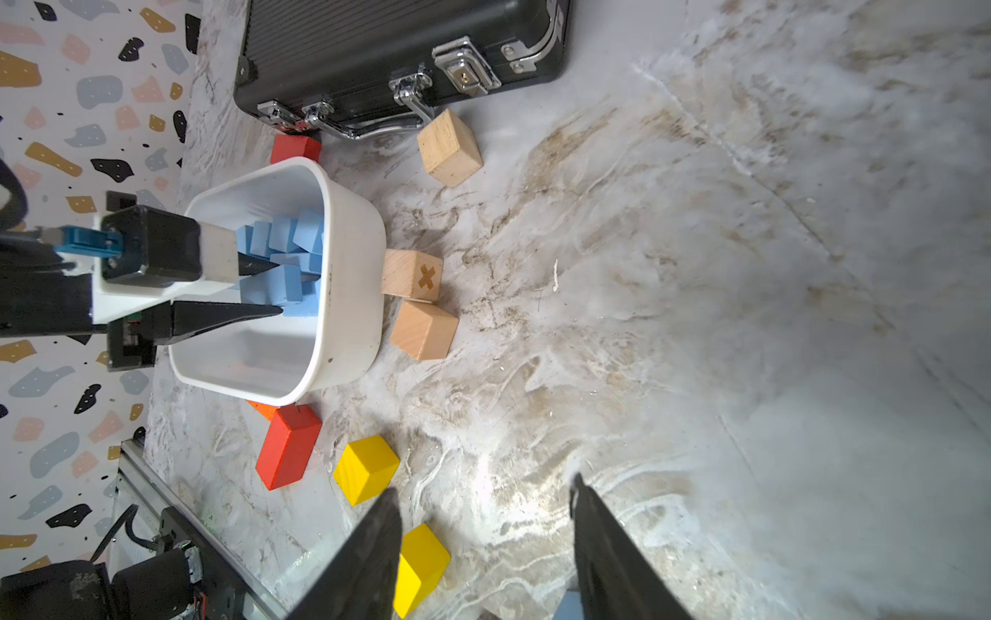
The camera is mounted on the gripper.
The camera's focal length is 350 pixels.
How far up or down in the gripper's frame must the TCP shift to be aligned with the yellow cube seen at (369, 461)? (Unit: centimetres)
down 11.3 cm
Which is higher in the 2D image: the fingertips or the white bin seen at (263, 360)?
the white bin seen at (263, 360)
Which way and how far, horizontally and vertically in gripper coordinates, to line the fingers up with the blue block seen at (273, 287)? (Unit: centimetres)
left 17.7 cm / down 2.5 cm
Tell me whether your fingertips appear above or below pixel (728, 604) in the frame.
above
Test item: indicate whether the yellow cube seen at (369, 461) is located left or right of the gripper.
left
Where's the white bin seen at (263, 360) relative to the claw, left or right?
left
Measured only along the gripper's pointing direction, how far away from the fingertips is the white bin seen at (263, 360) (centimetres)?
about 23.3 cm
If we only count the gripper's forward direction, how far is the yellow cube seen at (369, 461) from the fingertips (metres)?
about 0.112 m
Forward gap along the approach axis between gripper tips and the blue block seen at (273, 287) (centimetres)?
about 19.6 cm
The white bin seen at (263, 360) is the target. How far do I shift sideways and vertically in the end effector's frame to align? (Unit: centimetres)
left 23.4 cm / down 11.8 cm
